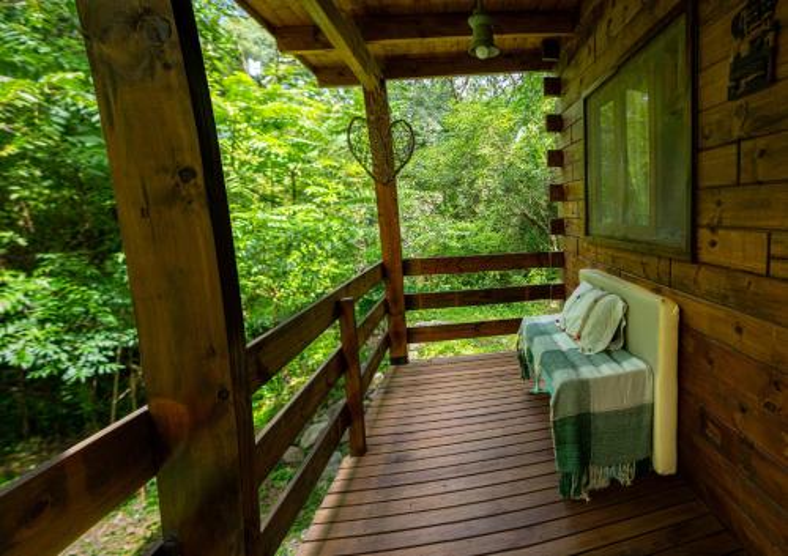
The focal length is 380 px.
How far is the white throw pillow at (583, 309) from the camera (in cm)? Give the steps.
Endpoints: (595, 286), (567, 333)
True span ≈ 33.2 cm
Span in the image = sqrt((595 - 567)^2 + (333 - 286)^2) = 55 px
Depth = focal length * true span / span in the image = 380 * 33.2 / 55 = 229.4 cm
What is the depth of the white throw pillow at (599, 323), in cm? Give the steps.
Endpoints: (605, 293), (605, 350)
True span ≈ 31.4 cm
Span in the image = 350 - 293 = 57 px
Depth = focal length * true span / span in the image = 380 * 31.4 / 57 = 209.3 cm
